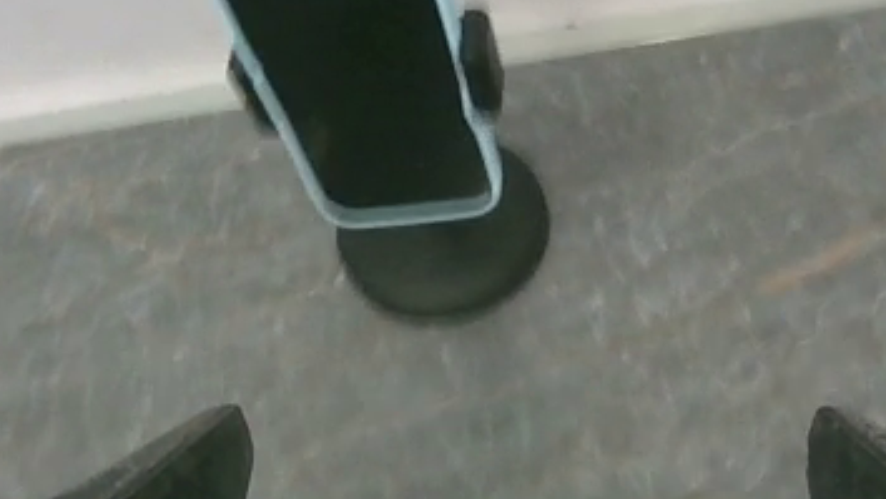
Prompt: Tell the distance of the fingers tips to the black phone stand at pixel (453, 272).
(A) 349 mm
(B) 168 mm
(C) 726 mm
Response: (A)

